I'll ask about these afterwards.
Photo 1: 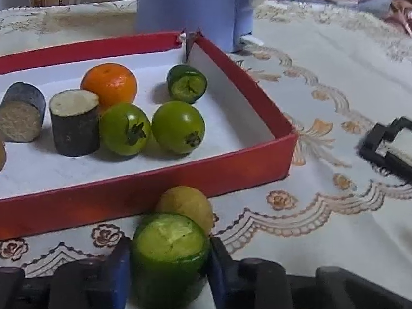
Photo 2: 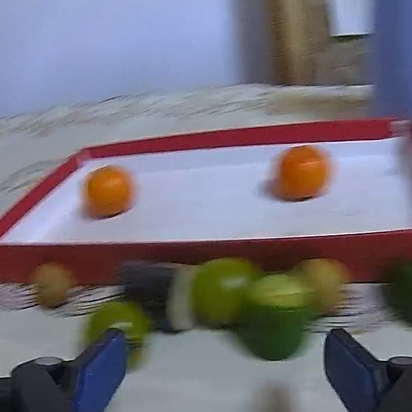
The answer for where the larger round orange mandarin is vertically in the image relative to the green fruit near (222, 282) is up.
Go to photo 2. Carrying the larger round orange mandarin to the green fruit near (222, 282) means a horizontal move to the right in the frame.
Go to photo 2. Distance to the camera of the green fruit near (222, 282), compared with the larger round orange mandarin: closer.
